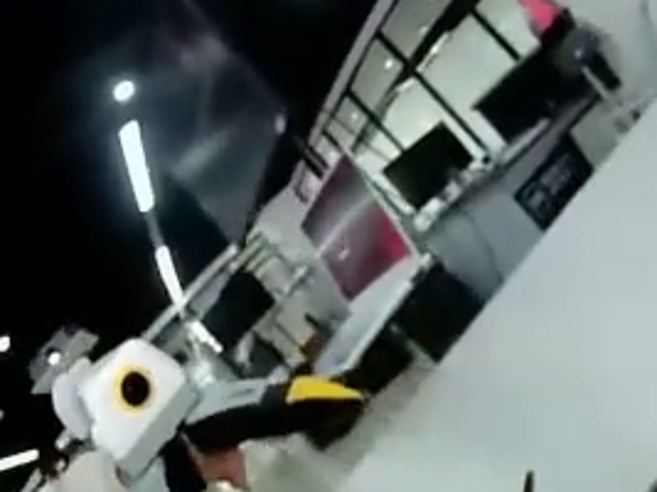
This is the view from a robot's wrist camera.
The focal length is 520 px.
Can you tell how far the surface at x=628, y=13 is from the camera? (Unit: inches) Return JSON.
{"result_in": 77.9}
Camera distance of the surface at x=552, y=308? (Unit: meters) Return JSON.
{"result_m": 0.570}
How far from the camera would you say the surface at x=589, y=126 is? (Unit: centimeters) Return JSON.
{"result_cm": 218.8}
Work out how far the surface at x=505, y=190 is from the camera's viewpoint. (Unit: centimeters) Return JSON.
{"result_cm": 219.8}
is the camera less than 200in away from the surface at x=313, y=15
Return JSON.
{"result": true}
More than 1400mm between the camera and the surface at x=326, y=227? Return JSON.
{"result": false}
